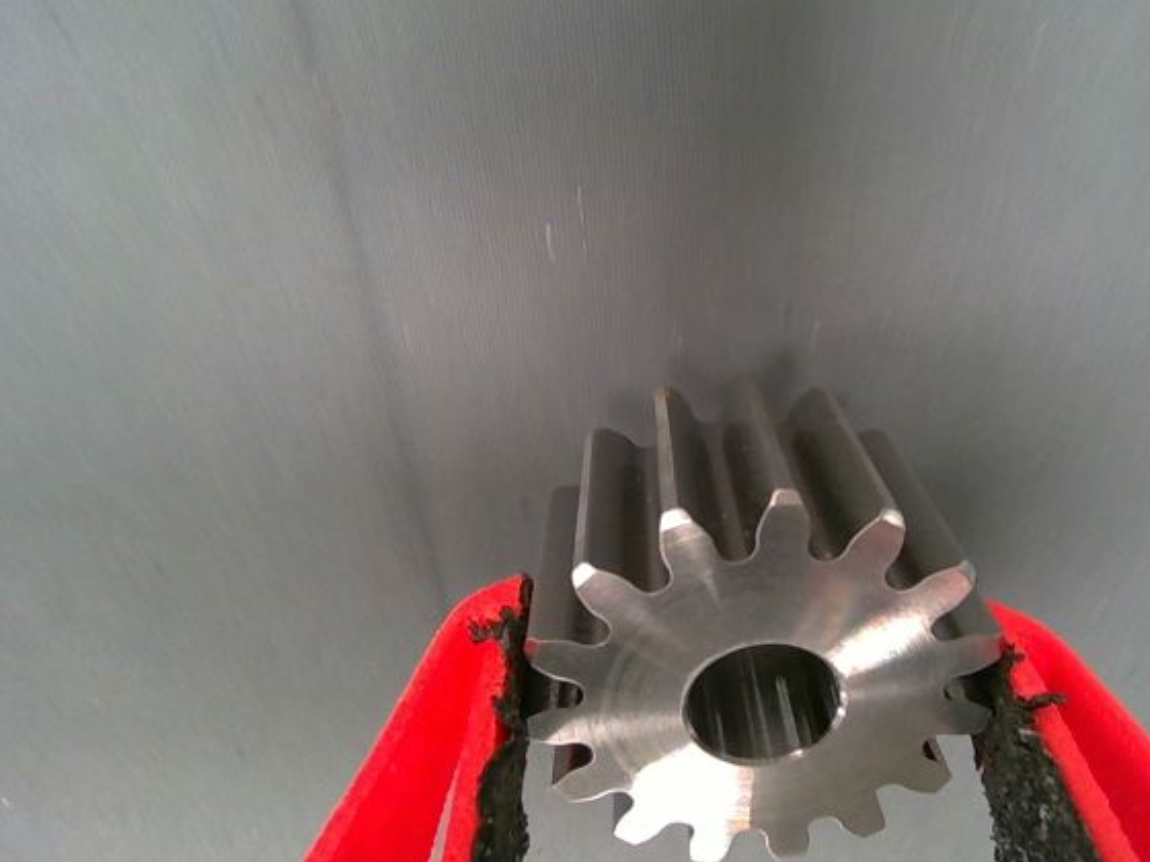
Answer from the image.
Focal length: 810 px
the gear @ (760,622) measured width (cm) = 5
